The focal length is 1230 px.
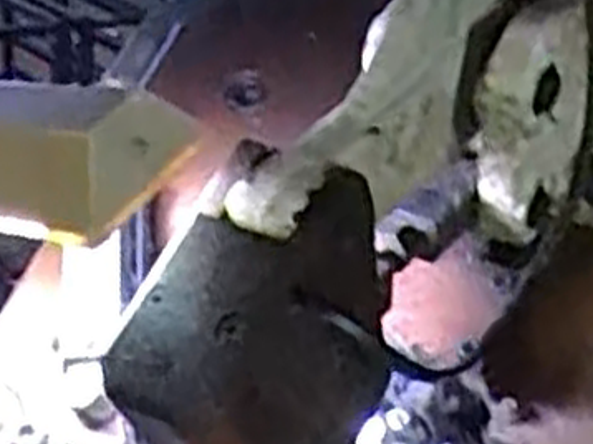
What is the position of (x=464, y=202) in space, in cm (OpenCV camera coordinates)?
(7.1, -0.8, 51.4)

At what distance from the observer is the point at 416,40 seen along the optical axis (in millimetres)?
447

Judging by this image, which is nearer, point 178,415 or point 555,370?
point 178,415

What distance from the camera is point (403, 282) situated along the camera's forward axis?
0.527m

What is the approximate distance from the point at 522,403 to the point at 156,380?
218 millimetres

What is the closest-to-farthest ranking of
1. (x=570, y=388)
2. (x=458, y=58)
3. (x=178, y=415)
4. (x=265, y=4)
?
1. (x=178, y=415)
2. (x=458, y=58)
3. (x=570, y=388)
4. (x=265, y=4)

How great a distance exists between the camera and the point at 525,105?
484 mm

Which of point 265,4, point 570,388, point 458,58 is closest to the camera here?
point 458,58

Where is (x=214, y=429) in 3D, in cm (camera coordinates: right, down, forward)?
(-2.6, 6.6, 39.0)

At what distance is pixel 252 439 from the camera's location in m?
0.404

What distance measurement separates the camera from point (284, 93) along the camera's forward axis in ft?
2.197

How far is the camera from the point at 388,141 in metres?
0.440

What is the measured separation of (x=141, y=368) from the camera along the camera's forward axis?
1.217 ft

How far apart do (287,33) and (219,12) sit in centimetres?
4.0

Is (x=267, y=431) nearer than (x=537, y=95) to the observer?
Yes

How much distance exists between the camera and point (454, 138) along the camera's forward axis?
488 mm

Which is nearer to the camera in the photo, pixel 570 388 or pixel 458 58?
pixel 458 58

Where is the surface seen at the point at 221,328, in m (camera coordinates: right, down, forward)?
(-0.023, 0.033, 0.374)

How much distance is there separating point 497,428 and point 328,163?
0.185 meters

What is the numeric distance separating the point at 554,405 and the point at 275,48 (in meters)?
0.256

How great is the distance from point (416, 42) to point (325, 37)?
0.755 ft

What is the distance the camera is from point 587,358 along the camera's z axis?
536 mm

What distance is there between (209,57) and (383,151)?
0.255m
